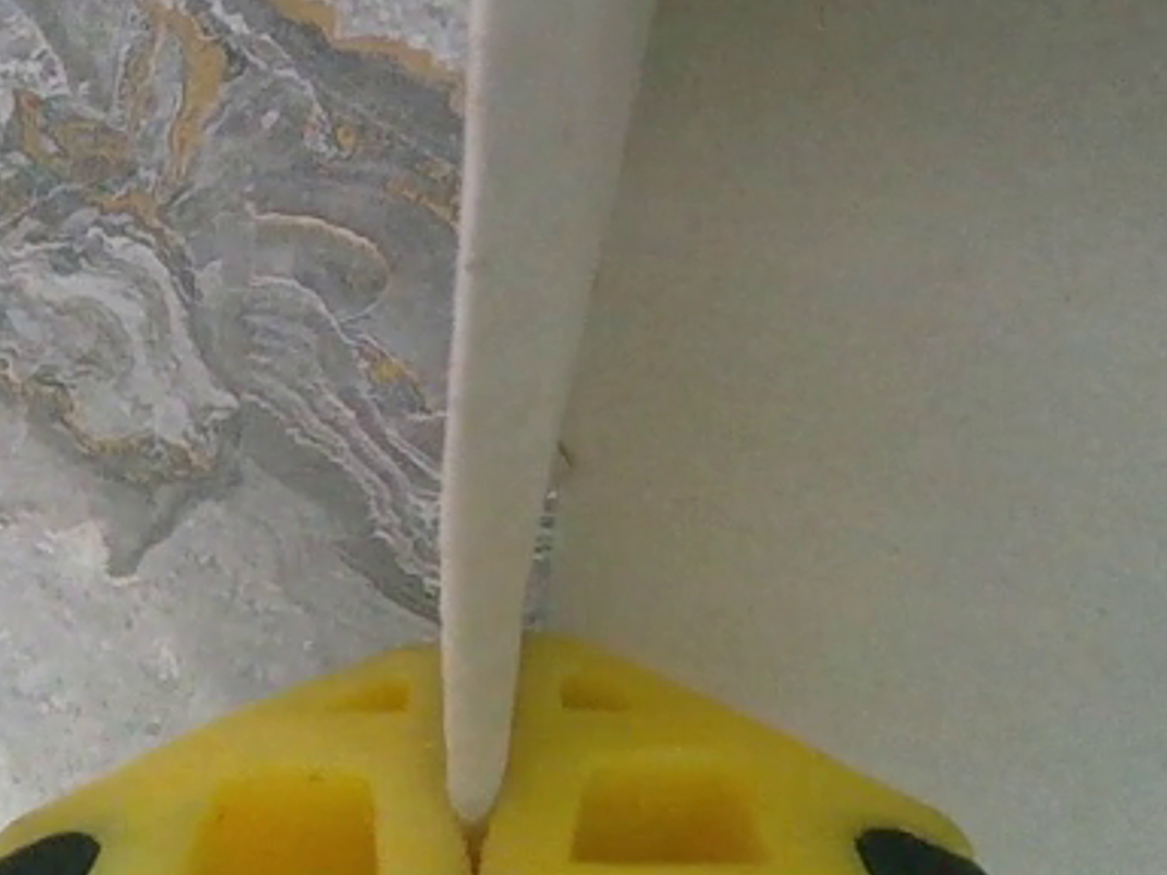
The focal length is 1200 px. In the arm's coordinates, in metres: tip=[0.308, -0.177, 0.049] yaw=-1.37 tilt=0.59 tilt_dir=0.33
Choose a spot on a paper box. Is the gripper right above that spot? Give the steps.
Paper box: pixel (986, 296)
Spot straight below the gripper: (497, 636)
Error right in the image: about 0.049 m
Error up in the image: about 0.035 m
Image right, in the arm's axes = (cos(yaw), sin(yaw)) = (cos(-1.37), sin(-1.37)) = (0.199, -0.980)
Image up, in the arm's axes = (-sin(yaw), cos(yaw)) = (0.980, 0.199)
Move = error right * image right + error up * image up = 0.049 * (0.199, -0.980) + 0.035 * (0.980, 0.199) = (0.044, -0.041) m
New position = tip + move = (0.308, -0.177) + (0.044, -0.041) = (0.352, -0.218) m
Distance to move = sqrt(0.044^2 + (-0.041)^2) = 0.060 m
Lined up (within 0.02 m)? 0.060 >= 0.02, so no
